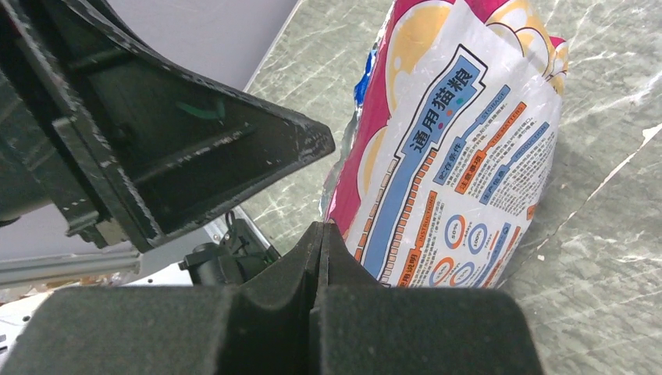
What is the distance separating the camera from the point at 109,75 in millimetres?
109

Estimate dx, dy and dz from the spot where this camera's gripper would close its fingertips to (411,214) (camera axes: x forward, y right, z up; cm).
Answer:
(5.0, 4.9, 0.2)

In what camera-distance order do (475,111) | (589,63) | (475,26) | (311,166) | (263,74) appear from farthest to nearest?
1. (263,74)
2. (311,166)
3. (589,63)
4. (475,111)
5. (475,26)

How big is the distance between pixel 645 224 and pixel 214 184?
1.329ft

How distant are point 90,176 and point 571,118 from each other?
0.430 meters

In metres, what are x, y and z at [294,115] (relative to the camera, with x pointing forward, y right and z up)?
(0.139, -0.017, 0.029)

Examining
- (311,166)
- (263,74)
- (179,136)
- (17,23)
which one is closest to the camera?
(17,23)

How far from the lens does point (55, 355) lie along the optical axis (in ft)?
0.096

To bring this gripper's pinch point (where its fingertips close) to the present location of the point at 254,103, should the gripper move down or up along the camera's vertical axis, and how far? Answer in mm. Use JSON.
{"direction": "up", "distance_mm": 50}

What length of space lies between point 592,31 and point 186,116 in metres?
0.435

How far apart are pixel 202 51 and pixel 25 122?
1.680 feet

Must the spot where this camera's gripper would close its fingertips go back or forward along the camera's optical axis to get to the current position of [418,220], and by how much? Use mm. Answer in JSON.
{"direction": "forward", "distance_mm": 56}

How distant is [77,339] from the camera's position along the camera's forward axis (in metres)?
0.030

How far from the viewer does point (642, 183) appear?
333 mm

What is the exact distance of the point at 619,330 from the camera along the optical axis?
1.093ft

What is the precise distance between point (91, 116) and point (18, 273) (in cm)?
68.9

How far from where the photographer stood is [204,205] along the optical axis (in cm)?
12.9

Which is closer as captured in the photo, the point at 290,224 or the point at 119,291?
the point at 119,291

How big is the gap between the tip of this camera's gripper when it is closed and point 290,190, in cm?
40.3

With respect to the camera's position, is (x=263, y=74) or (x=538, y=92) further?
(x=263, y=74)

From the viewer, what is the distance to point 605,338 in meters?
0.338

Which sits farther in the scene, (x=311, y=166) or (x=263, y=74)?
(x=263, y=74)

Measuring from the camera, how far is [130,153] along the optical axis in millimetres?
117

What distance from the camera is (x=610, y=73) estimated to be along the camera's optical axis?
0.353 m

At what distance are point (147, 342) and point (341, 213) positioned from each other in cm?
13.7

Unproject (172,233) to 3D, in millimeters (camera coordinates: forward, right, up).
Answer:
(119, -58, -17)

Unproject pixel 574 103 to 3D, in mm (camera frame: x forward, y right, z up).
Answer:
(366, 259, 90)
